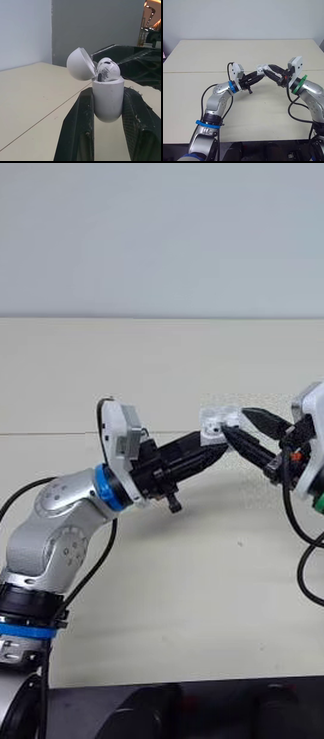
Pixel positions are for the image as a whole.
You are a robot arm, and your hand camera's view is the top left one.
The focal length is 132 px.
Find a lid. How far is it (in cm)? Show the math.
Location: (78, 64)
Edges: (73, 51), (87, 80)
Span in pixels = √((87 − 73)² + (80 − 51)²) = 32 px
Actual span ≈ 1.9 cm
Depth = focal length × actual span / span in pixels = 132 × 1.9 / 32 = 7.8 cm
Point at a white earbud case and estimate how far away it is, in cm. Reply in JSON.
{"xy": [107, 101], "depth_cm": 7.7}
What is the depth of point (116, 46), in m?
0.098
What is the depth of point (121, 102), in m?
0.081
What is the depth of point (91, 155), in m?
0.063
